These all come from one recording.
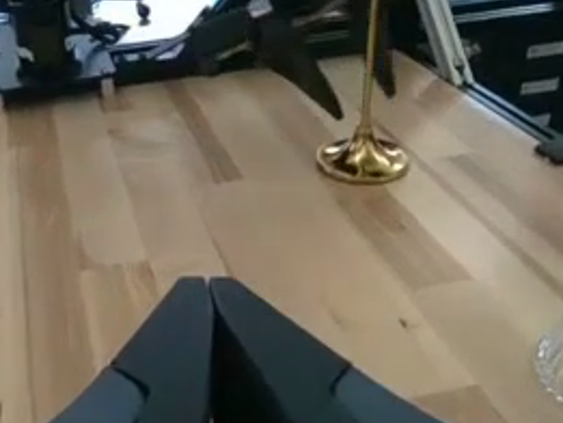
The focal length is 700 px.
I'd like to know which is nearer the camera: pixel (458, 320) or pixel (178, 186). Pixel (458, 320).
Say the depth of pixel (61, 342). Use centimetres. Around 38.1 centimeters.
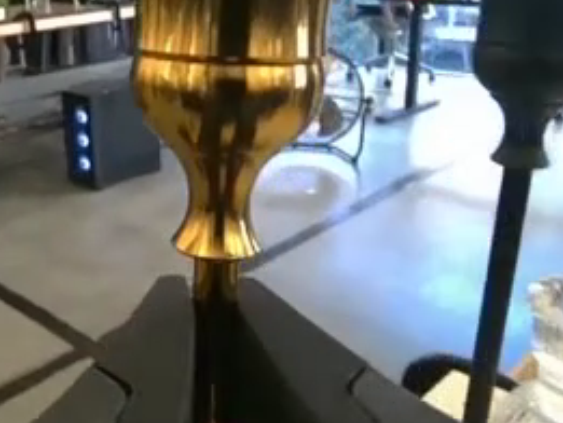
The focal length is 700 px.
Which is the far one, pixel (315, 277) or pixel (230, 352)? Pixel (315, 277).
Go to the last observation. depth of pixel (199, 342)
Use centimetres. Around 9.1 centimeters.
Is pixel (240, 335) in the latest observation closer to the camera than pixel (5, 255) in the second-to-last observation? Yes.
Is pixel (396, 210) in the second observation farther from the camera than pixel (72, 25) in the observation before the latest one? Yes.
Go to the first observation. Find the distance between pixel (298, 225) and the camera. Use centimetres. Around 48.9 centimeters.
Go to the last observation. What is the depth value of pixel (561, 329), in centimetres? Around 25.3 centimeters.
